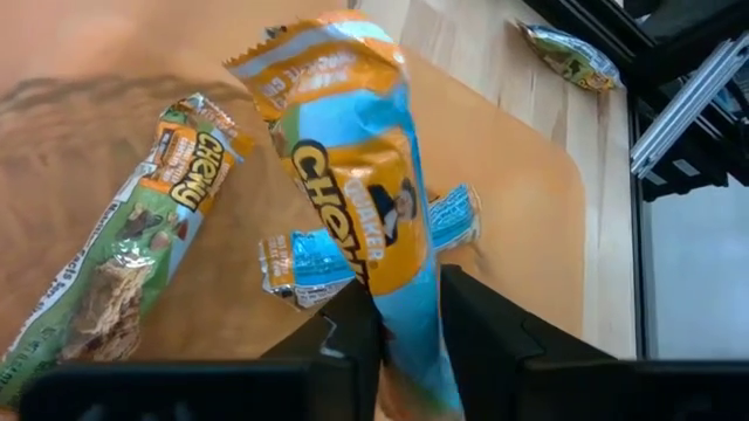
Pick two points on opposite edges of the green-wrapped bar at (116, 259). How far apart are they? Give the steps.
Actual size ≈ 2.9 cm
Edge pixels: (88, 241), (162, 289)
Apparent size = √((162 - 88)² + (289 - 241)²) = 88 px
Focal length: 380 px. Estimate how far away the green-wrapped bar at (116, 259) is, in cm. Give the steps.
Distance from the camera = focal length · actual size / apparent size = 380 · 2.9 / 88 = 12.5 cm
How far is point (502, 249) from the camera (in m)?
0.262
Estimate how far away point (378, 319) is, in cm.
8.1
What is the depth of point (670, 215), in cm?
209.8
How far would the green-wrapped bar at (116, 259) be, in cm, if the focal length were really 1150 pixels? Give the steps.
Distance from the camera = focal length · actual size / apparent size = 1150 · 2.9 / 88 = 37.9 cm
